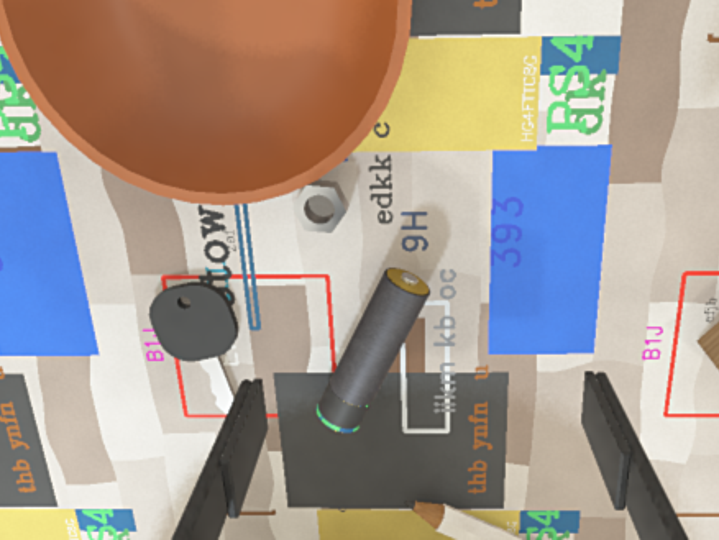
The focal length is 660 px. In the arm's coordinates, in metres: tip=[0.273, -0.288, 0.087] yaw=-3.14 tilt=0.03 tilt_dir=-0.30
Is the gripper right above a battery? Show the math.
Battery: at (371, 350)
Going straight down, the gripper lands at: (426, 308)
Offset right in the image ≈ -0.015 m
Offset up in the image ≈ -0.006 m
Image right, in the arm's axes = (cos(yaw), sin(yaw)) = (cos(-3.14), sin(-3.14)) = (-1.000, -0.002)
Image up, in the arm's axes = (-sin(yaw), cos(yaw)) = (0.002, -1.000)
Move = offset right × image right + offset up × image up = -0.015 × (-1.000, -0.002) + (-0.006) × (0.002, -1.000) = (0.015, 0.006) m
Goal = tip + move = (0.273, -0.288) + (0.015, 0.006) = (0.288, -0.282) m
Length of the move = √(0.015² + 0.006²) = 0.016 m
Lined up (within 0.02 m)? 0.016 < 0.02, so yes
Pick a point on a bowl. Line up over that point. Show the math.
Bowl: at (206, 58)
Going straight down, the gripper lands at: (426, 308)
Offset right in the image ≈ -0.054 m
Offset up in the image ≈ 0.072 m
Image right, in the arm's axes = (cos(yaw), sin(yaw)) = (cos(-3.14), sin(-3.14)) = (-1.000, -0.002)
Image up, in the arm's axes = (-sin(yaw), cos(yaw)) = (0.002, -1.000)
Move = offset right × image right + offset up × image up = -0.054 × (-1.000, -0.002) + 0.072 × (0.002, -1.000) = (0.054, -0.072) m
Goal = tip + move = (0.273, -0.288) + (0.054, -0.072) = (0.327, -0.360) m
Length of the move = √(0.054² + (-0.072)²) = 0.090 m
Lined up already (within 0.02 m)? 0.090 ≥ 0.02, so no
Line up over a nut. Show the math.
Nut: at (314, 219)
Going straight down, the gripper lands at: (426, 308)
Offset right in the image ≈ -0.030 m
Offset up in the image ≈ 0.029 m
Image right, in the arm's axes = (cos(yaw), sin(yaw)) = (cos(-3.14), sin(-3.14)) = (-1.000, -0.002)
Image up, in the arm's axes = (-sin(yaw), cos(yaw)) = (0.002, -1.000)
Move = offset right × image right + offset up × image up = -0.030 × (-1.000, -0.002) + 0.029 × (0.002, -1.000) = (0.030, -0.029) m
Goal = tip + move = (0.273, -0.288) + (0.030, -0.029) = (0.303, -0.317) m
Length of the move = √(0.030² + (-0.029)²) = 0.042 m
Lined up already (within 0.02 m)? 0.042 ≥ 0.02, so no
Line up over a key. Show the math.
Key: at (197, 330)
Going straight down, the gripper lands at: (426, 308)
Offset right in the image ≈ -0.067 m
Offset up in the image ≈ -0.006 m
Image right, in the arm's axes = (cos(yaw), sin(yaw)) = (cos(-3.14), sin(-3.14)) = (-1.000, -0.002)
Image up, in the arm's axes = (-sin(yaw), cos(yaw)) = (0.002, -1.000)
Move = offset right × image right + offset up × image up = -0.067 × (-1.000, -0.002) + (-0.006) × (0.002, -1.000) = (0.067, 0.006) m
Goal = tip + move = (0.273, -0.288) + (0.067, 0.006) = (0.340, -0.282) m
Length of the move = √(0.067² + 0.006²) = 0.067 m
Lined up already (within 0.02 m)? 0.067 ≥ 0.02, so no
